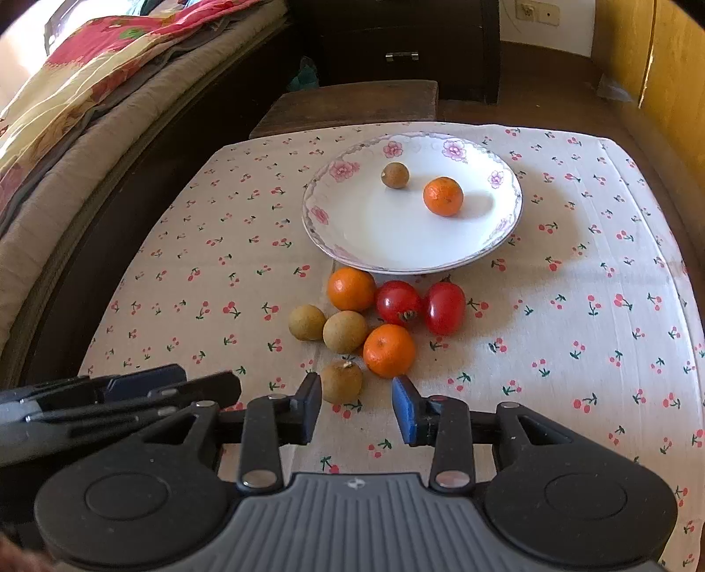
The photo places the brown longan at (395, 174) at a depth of 28 centimeters.
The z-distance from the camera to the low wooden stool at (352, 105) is 42 centimeters.
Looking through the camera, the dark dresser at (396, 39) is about 67 centimeters away.
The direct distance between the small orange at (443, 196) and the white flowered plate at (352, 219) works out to 8 centimeters.
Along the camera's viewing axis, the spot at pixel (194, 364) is 24 centimeters out.
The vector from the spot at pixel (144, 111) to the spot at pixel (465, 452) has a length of 52 centimeters.
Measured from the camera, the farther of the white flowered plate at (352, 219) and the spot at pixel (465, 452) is the white flowered plate at (352, 219).
